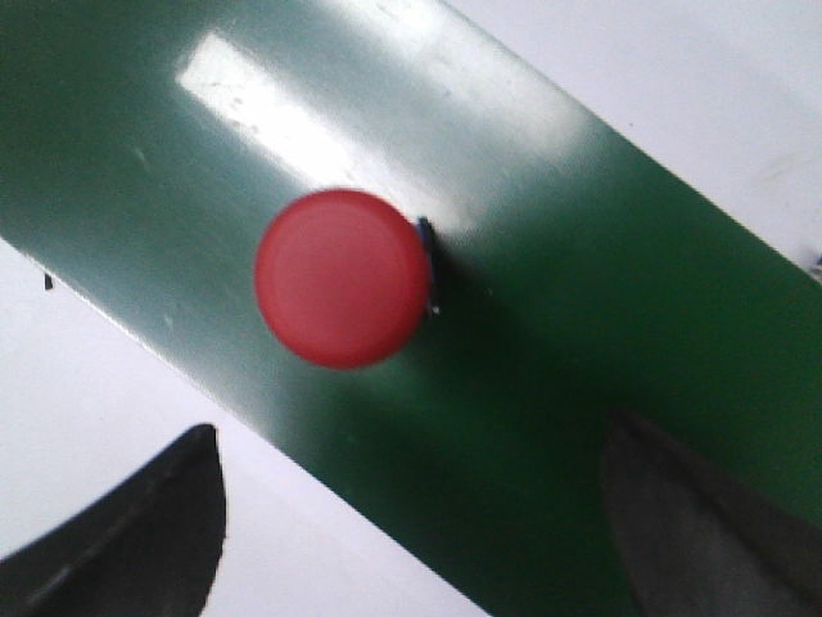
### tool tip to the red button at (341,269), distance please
~4.3 cm

